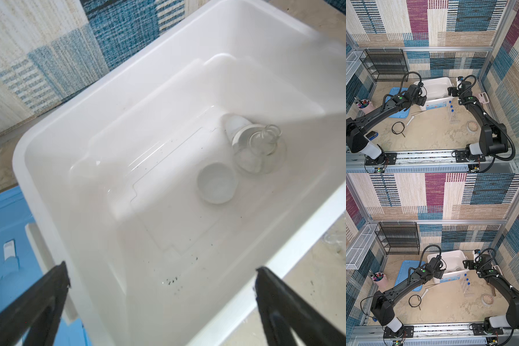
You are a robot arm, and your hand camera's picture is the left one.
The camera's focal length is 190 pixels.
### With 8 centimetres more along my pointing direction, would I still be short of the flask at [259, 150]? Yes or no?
Yes.

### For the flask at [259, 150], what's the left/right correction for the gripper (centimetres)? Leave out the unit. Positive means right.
14.7

